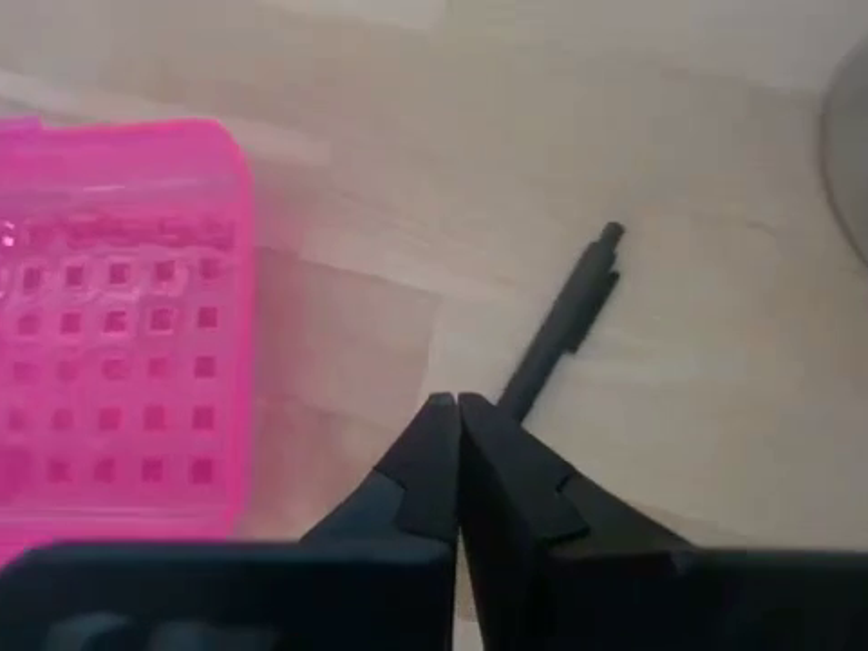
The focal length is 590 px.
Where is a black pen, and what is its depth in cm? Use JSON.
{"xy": [554, 344], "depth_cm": 18.4}
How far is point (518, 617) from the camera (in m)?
0.067
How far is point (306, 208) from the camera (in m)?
0.207
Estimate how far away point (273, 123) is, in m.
0.215
